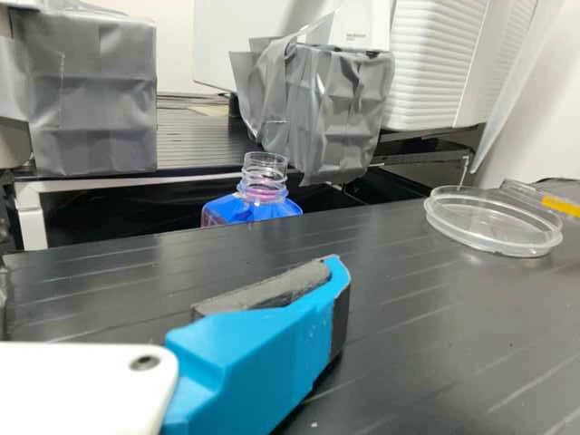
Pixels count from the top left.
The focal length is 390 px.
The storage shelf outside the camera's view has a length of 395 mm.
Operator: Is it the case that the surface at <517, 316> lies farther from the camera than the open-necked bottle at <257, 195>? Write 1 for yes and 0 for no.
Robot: 0
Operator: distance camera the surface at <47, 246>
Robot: 32.3 centimeters
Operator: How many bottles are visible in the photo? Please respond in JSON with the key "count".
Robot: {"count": 1}
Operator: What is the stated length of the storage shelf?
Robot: The storage shelf is stated to be 395 mm long.
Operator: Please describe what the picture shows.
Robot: A blue and white gripper extends over a dark, ridged surface, with grey-wrapped objects and pale equipment in the background.
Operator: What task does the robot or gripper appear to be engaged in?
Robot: Handling laboratory-style containers
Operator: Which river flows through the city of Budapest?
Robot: The Danube
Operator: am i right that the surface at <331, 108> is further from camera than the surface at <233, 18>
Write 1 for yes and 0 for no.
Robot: 0
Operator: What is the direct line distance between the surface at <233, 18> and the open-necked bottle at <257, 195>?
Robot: 42.3 centimeters
